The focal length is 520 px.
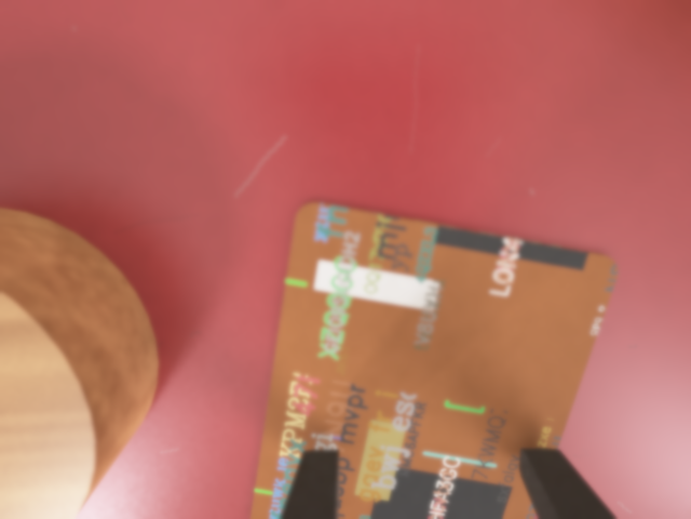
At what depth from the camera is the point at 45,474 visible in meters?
0.076

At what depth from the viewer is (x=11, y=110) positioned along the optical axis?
0.084 metres

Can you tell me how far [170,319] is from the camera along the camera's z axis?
9.3 cm

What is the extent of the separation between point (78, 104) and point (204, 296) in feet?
0.121

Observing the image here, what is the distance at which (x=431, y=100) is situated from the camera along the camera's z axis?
0.264 ft

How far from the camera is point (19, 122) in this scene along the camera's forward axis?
0.084 meters

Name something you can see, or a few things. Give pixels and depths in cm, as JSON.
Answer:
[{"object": "card", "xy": [424, 362], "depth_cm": 9.3}]

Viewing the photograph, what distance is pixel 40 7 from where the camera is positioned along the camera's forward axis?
0.079 meters

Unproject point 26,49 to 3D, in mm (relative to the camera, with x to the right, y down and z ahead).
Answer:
(-49, -32, 81)

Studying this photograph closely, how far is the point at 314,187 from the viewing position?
0.280 ft

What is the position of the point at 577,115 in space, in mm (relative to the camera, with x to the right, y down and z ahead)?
(35, -22, 80)

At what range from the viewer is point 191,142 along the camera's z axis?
8.4 centimetres

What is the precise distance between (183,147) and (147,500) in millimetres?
70

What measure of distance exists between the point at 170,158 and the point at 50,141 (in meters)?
0.020

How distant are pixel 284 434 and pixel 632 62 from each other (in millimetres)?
85
